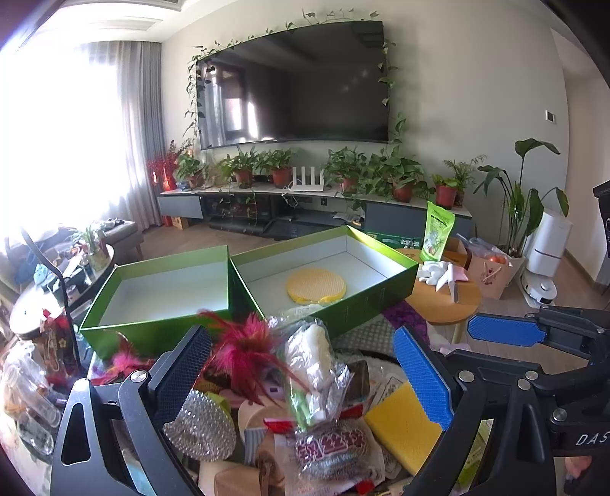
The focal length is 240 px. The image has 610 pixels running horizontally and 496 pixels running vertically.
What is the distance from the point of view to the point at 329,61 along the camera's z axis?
3.790ft

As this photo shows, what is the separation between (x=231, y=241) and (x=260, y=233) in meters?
0.339

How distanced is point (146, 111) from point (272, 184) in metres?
1.837

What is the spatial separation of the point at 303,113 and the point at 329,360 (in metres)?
1.680

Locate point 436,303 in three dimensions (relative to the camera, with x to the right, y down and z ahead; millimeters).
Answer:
(353, 113, 547)

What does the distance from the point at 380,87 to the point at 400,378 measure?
5.168ft

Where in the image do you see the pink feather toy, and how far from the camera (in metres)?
[244,351], 0.203 metres

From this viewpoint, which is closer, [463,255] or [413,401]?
[413,401]

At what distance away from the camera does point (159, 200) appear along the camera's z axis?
2107 mm

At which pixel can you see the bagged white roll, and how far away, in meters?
(313, 355), 0.201 meters

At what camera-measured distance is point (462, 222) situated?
1.168 meters

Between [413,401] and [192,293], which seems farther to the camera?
[192,293]

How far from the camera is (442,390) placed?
0.061 meters

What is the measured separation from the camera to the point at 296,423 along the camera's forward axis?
164 millimetres

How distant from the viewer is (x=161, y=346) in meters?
0.286

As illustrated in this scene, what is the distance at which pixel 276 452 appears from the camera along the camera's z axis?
15.2 centimetres

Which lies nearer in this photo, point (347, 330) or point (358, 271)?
point (347, 330)

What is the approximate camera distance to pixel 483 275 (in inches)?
42.33

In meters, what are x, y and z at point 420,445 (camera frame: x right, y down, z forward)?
(0.104, 0.166, 0.142)
